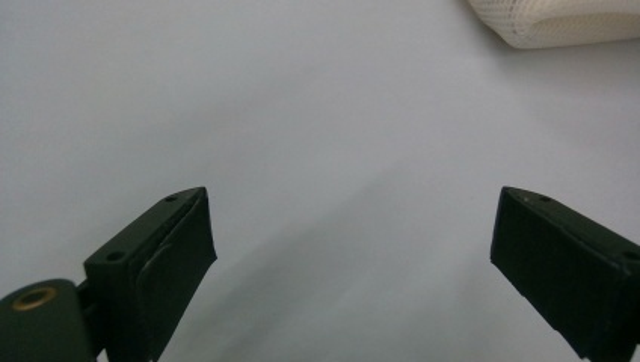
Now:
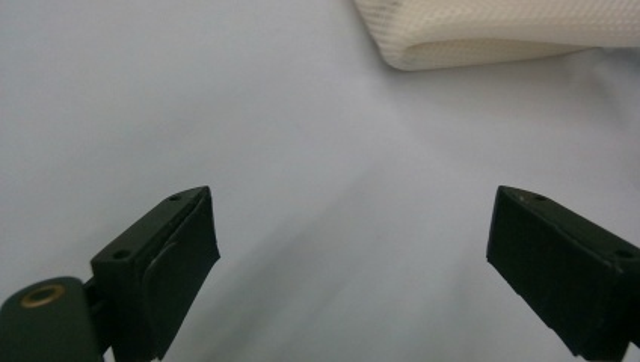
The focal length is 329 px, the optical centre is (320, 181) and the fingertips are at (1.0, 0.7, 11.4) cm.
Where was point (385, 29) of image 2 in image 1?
[513, 4]
